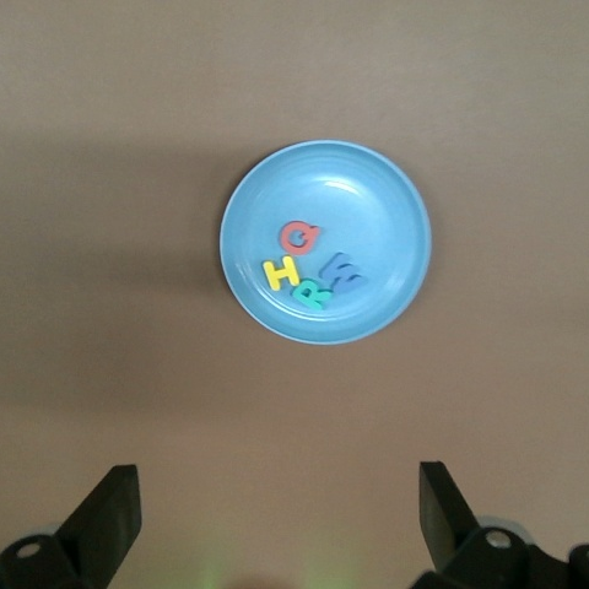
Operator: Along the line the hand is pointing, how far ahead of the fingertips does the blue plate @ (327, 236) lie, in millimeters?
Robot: 310 millimeters
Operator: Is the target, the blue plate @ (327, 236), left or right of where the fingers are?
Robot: right
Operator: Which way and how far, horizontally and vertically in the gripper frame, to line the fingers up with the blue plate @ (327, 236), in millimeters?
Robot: right 28 millimeters and up 83 millimeters
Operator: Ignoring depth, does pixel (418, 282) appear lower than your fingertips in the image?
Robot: no
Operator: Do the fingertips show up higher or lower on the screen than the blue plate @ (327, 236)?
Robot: lower
